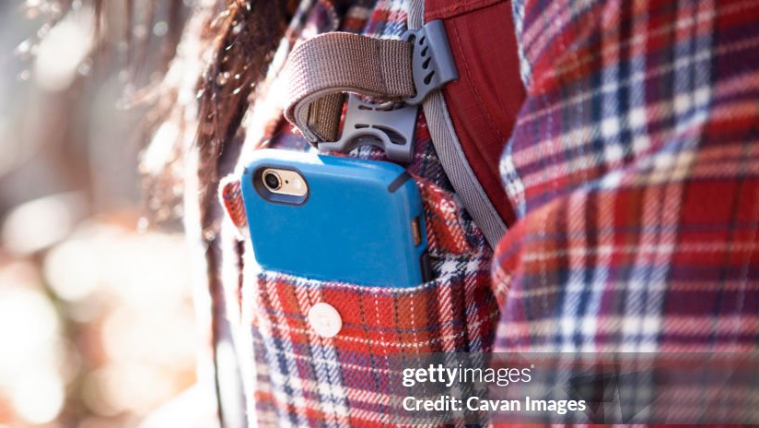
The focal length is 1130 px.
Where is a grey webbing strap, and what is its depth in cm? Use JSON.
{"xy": [367, 79], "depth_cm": 43.4}
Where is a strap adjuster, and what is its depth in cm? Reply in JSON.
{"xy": [403, 111], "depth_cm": 43.6}
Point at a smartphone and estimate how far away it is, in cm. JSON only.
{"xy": [335, 218], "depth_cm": 43.5}
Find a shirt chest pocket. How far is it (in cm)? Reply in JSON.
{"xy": [353, 391], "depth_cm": 45.1}
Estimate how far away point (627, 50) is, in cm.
34.9
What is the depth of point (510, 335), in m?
0.373
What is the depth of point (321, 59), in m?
0.439
